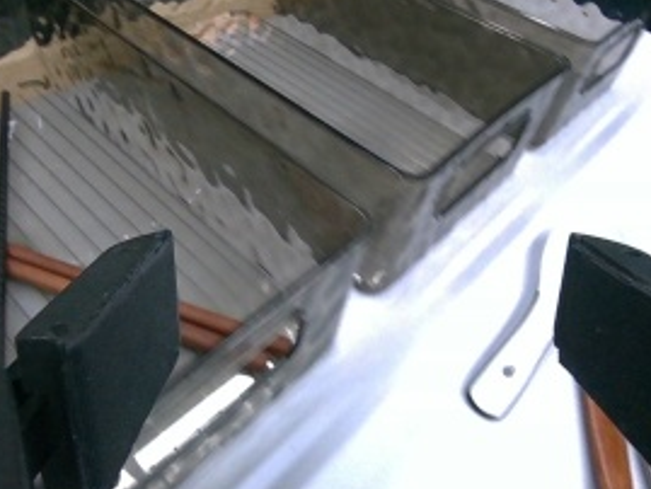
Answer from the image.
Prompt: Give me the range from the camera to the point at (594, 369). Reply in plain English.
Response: Relative to the camera, the point at (594, 369) sits at a depth of 8.6 centimetres.

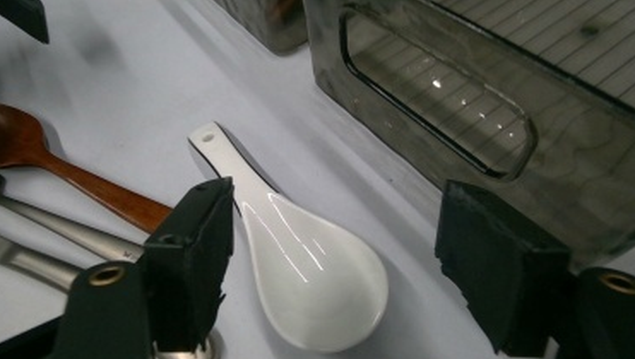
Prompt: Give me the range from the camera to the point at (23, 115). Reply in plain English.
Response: Relative to the camera, the point at (23, 115) sits at a depth of 20.4 centimetres.

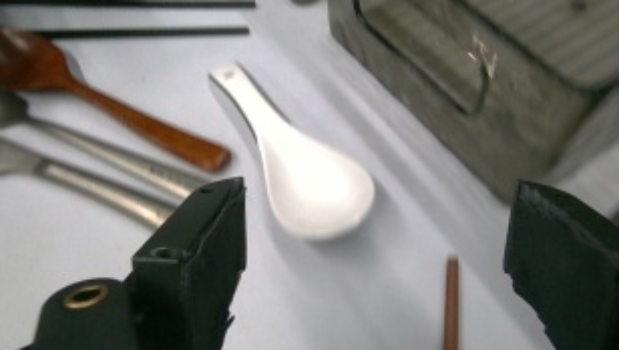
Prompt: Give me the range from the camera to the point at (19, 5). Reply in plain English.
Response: Relative to the camera, the point at (19, 5) sits at a depth of 30.9 centimetres.

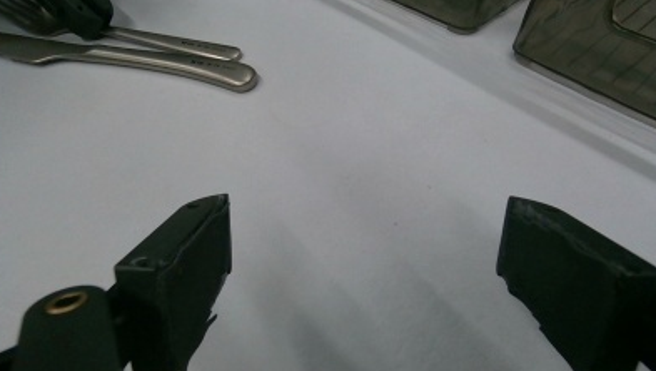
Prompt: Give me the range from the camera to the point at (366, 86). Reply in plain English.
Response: Relative to the camera, the point at (366, 86) sits at a depth of 18.8 centimetres.

